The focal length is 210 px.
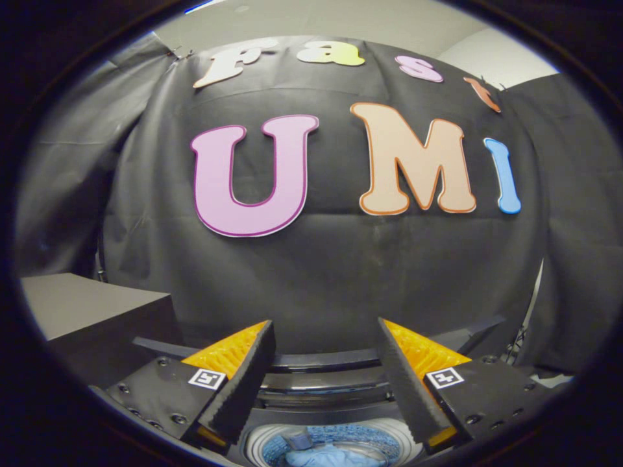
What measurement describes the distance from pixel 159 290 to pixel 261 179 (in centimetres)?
39.6

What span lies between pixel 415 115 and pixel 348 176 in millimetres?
276

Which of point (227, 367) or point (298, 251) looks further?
point (298, 251)

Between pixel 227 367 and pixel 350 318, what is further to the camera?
pixel 350 318

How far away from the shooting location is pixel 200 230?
0.413 meters

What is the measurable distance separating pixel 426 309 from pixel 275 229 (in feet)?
1.245

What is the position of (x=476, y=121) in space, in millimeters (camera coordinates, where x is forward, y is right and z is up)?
(413, 494, 413)

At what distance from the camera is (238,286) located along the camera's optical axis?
40.7 centimetres

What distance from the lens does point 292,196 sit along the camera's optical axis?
0.401 m

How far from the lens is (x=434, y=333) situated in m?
0.393

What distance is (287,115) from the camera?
40.6cm

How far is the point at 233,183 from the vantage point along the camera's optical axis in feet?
1.351

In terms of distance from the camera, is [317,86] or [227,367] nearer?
[227,367]

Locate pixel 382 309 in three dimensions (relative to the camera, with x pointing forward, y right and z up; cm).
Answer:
(39.7, 14.5, -18.0)

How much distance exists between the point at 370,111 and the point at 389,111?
0.045 metres

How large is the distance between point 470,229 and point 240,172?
536mm

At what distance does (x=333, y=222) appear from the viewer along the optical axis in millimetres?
400

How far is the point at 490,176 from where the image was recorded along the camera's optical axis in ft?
1.323

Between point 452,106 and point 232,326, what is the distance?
0.895 m

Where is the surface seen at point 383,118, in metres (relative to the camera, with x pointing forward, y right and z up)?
(0.395, 0.154, 0.303)

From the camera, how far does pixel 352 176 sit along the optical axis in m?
0.398
